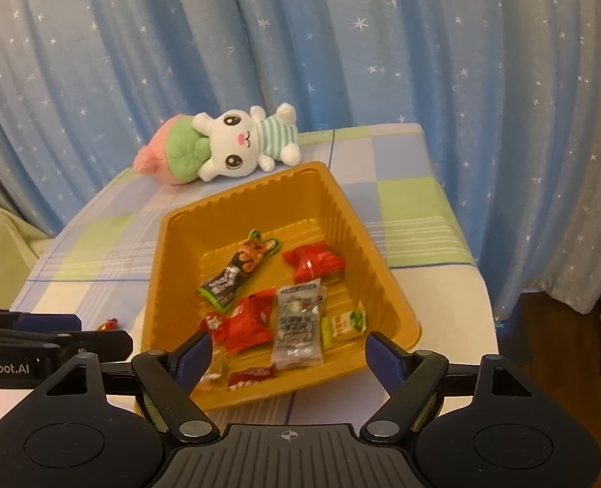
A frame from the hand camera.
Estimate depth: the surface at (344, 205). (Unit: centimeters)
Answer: 30.9
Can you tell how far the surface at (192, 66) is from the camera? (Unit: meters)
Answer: 0.710
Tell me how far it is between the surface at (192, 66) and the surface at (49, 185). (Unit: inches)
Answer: 32.6
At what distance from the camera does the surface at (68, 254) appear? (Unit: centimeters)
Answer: 53.1
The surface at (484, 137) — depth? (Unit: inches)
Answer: 26.6
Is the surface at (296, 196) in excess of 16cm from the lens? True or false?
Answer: True.
